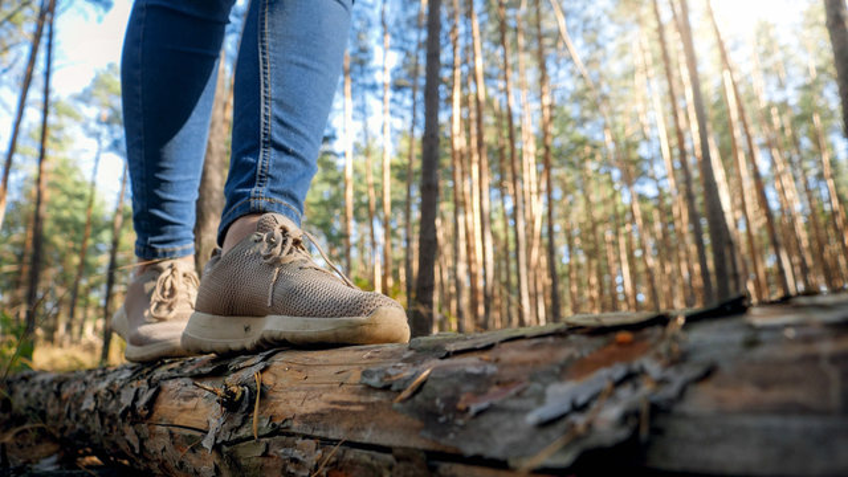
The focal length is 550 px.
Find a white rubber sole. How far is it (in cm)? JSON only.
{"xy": [293, 331], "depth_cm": 58.8}
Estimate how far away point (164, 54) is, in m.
0.80
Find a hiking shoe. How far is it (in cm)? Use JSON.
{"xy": [284, 298], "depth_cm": 60.8}
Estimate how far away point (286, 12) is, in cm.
67.4
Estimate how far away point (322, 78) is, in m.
0.72
